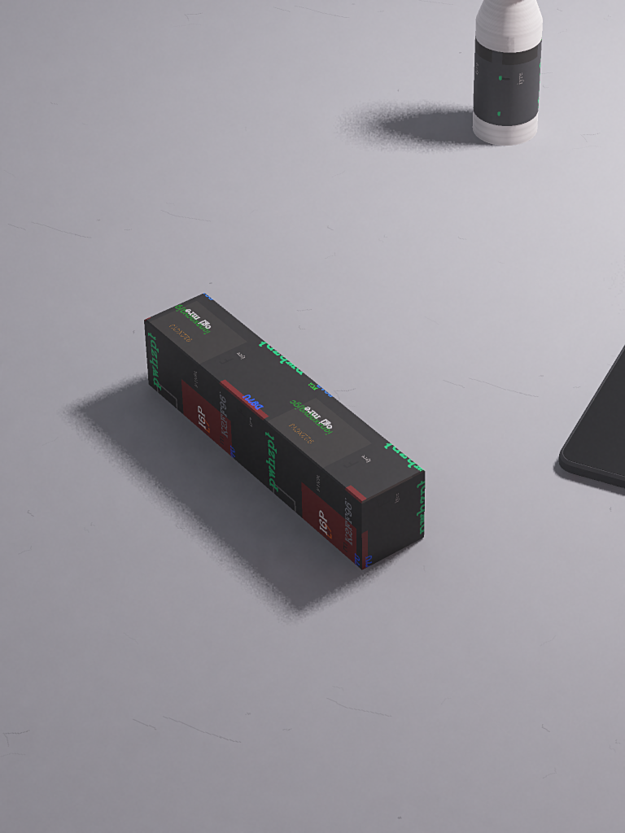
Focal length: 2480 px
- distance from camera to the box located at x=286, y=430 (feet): 4
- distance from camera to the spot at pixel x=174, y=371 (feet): 5
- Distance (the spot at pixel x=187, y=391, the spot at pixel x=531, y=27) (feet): 1
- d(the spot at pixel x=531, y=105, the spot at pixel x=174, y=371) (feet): 1
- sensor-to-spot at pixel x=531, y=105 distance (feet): 5
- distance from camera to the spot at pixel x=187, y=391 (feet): 5
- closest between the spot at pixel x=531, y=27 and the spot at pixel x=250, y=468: spot at pixel x=250, y=468
